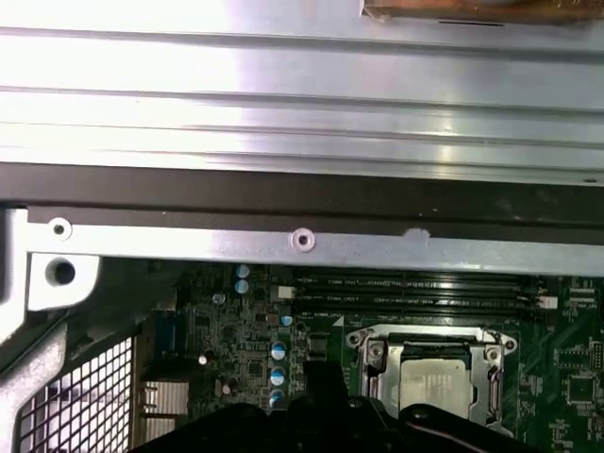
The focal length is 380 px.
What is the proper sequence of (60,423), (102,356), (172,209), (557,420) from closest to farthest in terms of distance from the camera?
1. (172,209)
2. (60,423)
3. (102,356)
4. (557,420)

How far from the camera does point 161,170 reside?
0.075 metres

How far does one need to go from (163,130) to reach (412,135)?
16.8 centimetres

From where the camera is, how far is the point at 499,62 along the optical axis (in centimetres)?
25.1

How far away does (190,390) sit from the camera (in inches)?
7.83

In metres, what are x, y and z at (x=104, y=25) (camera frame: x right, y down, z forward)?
(-0.132, -0.138, 0.249)

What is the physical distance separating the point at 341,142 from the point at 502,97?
11.4 centimetres

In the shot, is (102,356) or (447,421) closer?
(447,421)

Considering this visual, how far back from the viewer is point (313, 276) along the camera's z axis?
22.0 cm

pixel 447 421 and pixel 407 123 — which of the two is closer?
pixel 447 421

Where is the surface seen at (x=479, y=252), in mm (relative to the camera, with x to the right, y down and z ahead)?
(36, 4, 75)

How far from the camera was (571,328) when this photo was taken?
22.4 centimetres

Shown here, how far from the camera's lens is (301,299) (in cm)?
22.1

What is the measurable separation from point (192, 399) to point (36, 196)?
0.165 m

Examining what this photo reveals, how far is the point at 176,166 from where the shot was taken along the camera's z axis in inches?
9.84

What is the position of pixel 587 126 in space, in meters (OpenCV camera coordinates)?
(0.197, -0.071, 0.254)

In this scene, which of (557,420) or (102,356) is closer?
(102,356)

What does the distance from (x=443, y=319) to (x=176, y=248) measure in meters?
0.189

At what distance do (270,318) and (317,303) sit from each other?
1.15 inches

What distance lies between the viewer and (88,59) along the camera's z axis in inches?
9.82

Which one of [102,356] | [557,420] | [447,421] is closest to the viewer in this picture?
[447,421]

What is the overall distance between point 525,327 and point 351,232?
0.666 feet

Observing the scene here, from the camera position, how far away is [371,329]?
22.1 centimetres
